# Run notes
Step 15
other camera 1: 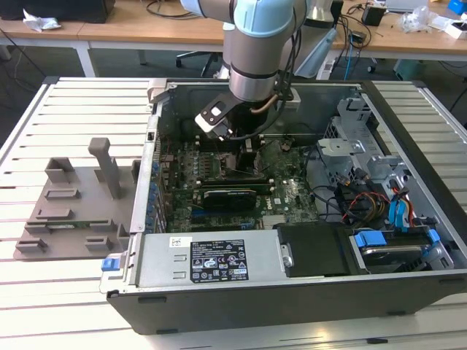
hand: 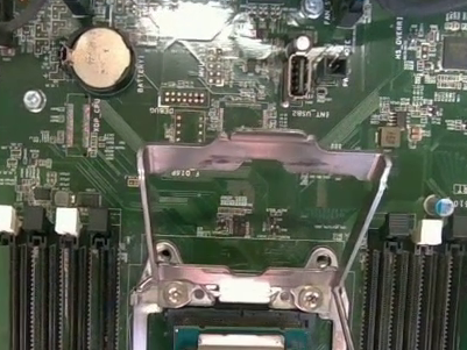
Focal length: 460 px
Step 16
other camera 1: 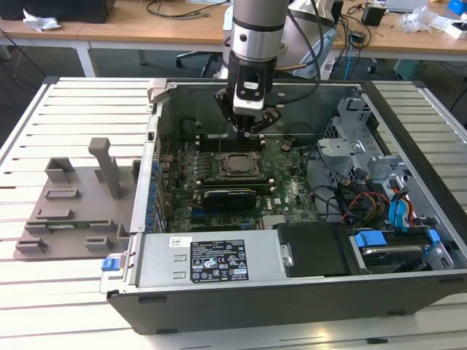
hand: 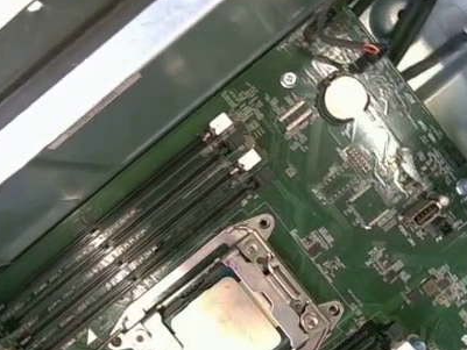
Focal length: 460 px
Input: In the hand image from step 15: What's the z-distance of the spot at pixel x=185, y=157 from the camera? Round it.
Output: 11 cm
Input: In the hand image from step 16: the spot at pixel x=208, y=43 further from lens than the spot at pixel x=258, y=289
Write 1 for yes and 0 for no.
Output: 0
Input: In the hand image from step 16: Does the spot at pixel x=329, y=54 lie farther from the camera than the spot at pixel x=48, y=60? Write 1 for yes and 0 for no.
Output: 1
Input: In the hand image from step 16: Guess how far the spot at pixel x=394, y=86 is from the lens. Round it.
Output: 23 cm
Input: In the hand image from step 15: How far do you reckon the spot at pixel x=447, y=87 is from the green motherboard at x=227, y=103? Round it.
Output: 8 cm
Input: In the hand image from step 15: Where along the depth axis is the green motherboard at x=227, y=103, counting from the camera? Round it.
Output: 16 cm
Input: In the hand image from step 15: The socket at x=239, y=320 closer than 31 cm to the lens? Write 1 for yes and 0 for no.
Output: 1
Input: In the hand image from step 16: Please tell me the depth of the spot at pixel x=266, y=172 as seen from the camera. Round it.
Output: 23 cm
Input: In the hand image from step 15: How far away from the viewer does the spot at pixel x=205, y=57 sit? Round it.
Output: 16 cm
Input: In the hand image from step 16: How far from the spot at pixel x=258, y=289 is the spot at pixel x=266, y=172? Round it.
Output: 6 cm
